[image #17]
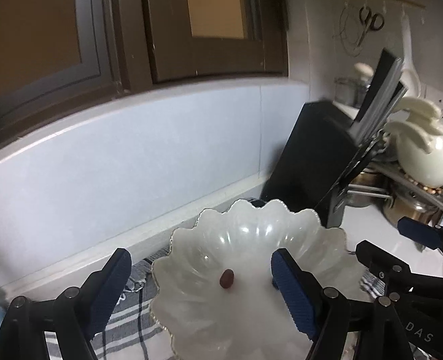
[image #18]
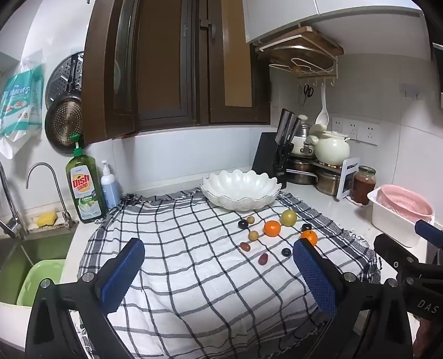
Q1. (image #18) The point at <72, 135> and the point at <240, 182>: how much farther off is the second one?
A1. 0.30 metres

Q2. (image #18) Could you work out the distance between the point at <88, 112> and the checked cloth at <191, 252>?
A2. 0.39 metres

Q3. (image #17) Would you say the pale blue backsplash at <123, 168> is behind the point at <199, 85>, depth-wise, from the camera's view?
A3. No

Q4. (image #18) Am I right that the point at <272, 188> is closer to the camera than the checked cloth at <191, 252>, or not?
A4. No

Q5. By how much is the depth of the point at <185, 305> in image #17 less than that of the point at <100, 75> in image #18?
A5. 0.04 metres

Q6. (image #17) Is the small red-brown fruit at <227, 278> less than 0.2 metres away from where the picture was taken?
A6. No

